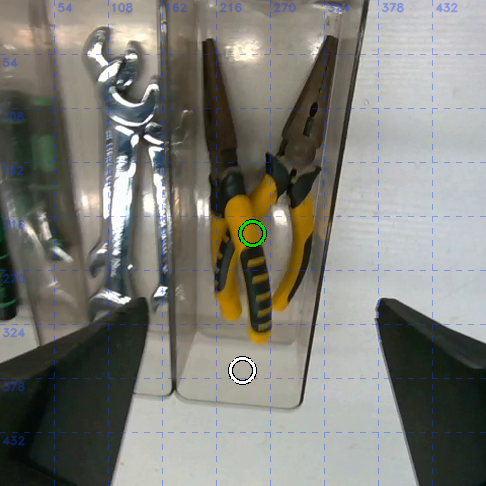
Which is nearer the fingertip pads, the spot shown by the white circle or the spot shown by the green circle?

the spot shown by the green circle

